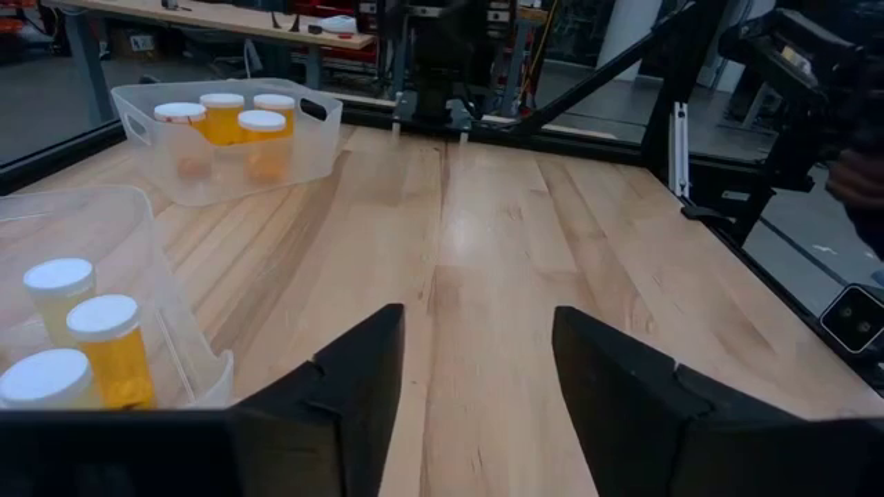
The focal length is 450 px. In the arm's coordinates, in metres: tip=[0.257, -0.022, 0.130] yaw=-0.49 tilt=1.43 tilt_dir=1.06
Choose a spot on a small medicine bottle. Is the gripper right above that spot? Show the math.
Small medicine bottle: at (60, 280)
Going straight down, the gripper lands: below the picture
Gap right in the picture ≈ -0.188 m
Gap up in the picture ≈ 0.096 m
Picture right, in the arm's axes = (cos(yaw), sin(yaw)) = (cos(-0.49), sin(-0.49)) = (0.882, -0.471)
Picture up, in the arm's axes = (-sin(yaw), cos(yaw)) = (0.471, 0.882)
Move = gap right × picture right + gap up × picture up = -0.188 × (0.882, -0.471) + 0.096 × (0.471, 0.882) = (-0.121, 0.173) m
Goal = tip + move = (0.257, -0.022) + (-0.121, 0.173) = (0.136, 0.151) m
Length of the move = √((-0.121)² + 0.173²) = 0.211 m
Lined up (within 0.02 m)? 0.211 ≥ 0.02, so no
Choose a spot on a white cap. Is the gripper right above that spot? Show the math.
White cap: at (102, 318)
Going straight down, the gripper lands: below the picture
Gap right in the picture ≈ -0.159 m
Gap up in the picture ≈ 0.079 m
Picture right, in the arm's axes = (cos(yaw), sin(yaw)) = (cos(-0.49), sin(-0.49)) = (0.882, -0.471)
Picture up, in the arm's axes = (-sin(yaw), cos(yaw)) = (0.471, 0.882)
Move = gap right × picture right + gap up × picture up = -0.159 × (0.882, -0.471) + 0.079 × (0.471, 0.882) = (-0.103, 0.145) m
Goal = tip + move = (0.257, -0.022) + (-0.103, 0.145) = (0.154, 0.123) m
Length of the move = √((-0.103)² + 0.145²) = 0.178 m
Lined up (within 0.02 m)? 0.178 ≥ 0.02, so no
